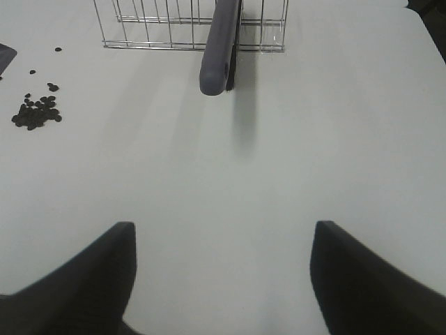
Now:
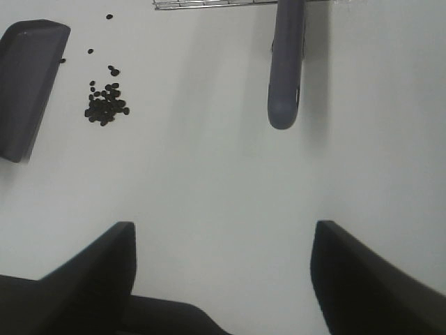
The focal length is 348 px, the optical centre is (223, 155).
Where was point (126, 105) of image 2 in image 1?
[59, 114]
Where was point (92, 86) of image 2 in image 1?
[26, 98]
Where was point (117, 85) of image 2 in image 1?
[53, 98]
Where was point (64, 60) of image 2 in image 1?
[1, 78]
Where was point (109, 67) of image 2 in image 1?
[48, 84]
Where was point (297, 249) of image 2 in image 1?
[225, 240]
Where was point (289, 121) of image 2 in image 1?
[218, 88]
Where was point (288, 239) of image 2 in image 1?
[217, 230]
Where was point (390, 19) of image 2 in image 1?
[304, 67]
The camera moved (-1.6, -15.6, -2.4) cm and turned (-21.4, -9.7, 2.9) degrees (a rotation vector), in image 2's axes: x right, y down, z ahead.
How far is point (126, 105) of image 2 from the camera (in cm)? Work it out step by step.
In image 1: (59, 114)
Lens distortion: small
Corrected for the turn = (59, 114) rotated by (21.4, 9.7, -2.9) degrees = (107, -15)
Shift in y = -15 - 105 = -120 px
Pixels from centre = -15 - 155 = -170 px
Depth = (focal length * move down - pixels from centre * move ahead) / shift = (348 * (-15.6) - (-170) * (-2.4)) / (-120) = (-5428.8 - 408) / (-120) = -5836.8 / (-120) = 48.6 cm
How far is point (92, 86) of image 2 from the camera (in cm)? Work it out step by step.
In image 1: (26, 98)
Lens distortion: small
Corrected for the turn = (26, 98) rotated by (21.4, 9.7, -2.9) degrees = (72, -30)
Shift in y = -30 - 86 = -116 px
Pixels from centre = -30 - 155 = -185 px
Depth = (focal length * move down - pixels from centre * move ahead) / shift = (348 * (-15.6) - (-185) * (-2.4)) / (-116) = (-5428.8 - 444) / (-116) = -5872.8 / (-116) = 50.6 cm
